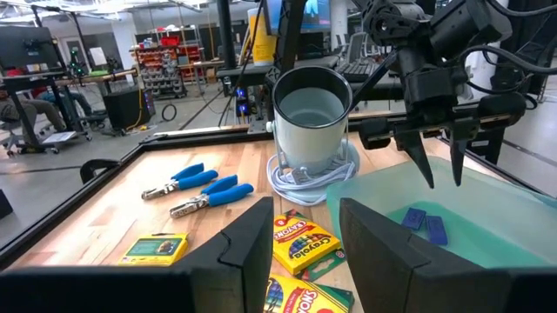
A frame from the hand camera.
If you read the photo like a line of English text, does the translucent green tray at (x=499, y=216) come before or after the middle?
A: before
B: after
B: after

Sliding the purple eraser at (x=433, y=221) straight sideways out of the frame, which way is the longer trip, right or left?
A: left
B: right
A: left

